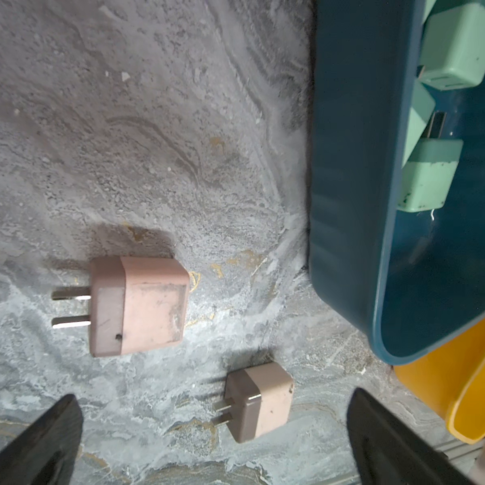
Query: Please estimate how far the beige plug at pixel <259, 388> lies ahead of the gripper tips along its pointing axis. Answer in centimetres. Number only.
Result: 6.3
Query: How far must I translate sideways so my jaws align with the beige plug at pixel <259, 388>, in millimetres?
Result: right: 31
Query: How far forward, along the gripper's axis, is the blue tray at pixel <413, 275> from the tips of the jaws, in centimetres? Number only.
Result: 13.0
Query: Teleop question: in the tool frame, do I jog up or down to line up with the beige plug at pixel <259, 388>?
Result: down
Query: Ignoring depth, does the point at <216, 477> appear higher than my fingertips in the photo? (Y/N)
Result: N
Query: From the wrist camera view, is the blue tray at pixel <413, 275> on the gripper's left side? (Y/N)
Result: N
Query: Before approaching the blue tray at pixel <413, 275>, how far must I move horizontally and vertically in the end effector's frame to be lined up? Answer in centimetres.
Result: right: 16.7; down: 3.5
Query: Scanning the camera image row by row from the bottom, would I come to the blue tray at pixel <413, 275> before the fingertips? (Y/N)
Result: N
